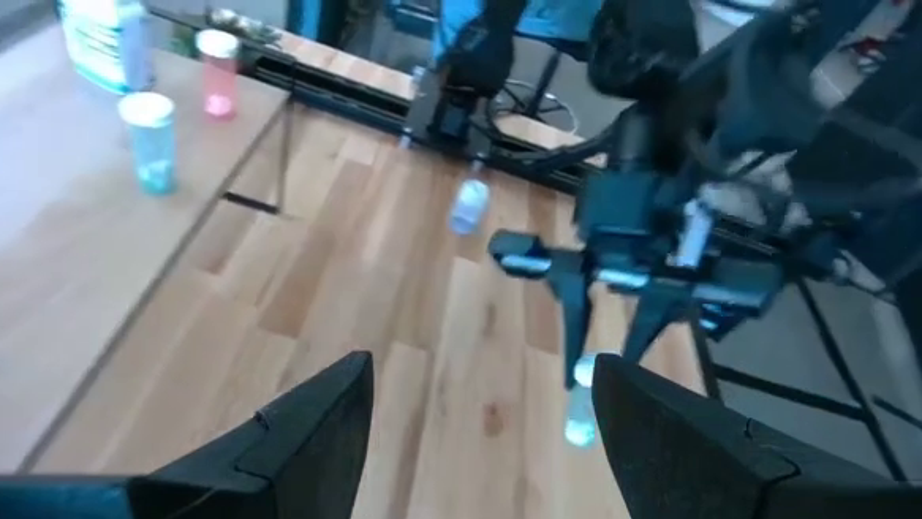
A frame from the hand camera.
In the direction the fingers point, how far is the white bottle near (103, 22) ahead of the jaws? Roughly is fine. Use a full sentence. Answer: The axial distance from the jaws to the white bottle near (103, 22) is 30 centimetres.
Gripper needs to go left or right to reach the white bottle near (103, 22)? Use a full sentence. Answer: The white bottle near (103, 22) lies to the gripper's left.
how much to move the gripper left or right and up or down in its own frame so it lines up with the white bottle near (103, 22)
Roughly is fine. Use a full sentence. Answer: Aligning the claw with the white bottle near (103, 22) in the end effector's frame takes 25 centimetres left and 11 centimetres up.
